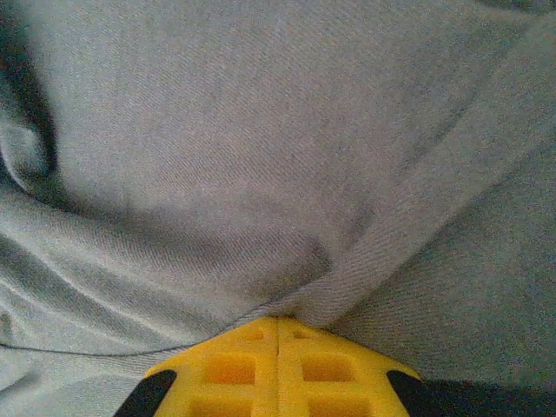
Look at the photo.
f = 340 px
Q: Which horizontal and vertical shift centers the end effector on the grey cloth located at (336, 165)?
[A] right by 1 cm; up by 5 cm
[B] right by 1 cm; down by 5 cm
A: [A]
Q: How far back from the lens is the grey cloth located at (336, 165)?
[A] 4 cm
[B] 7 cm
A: [B]
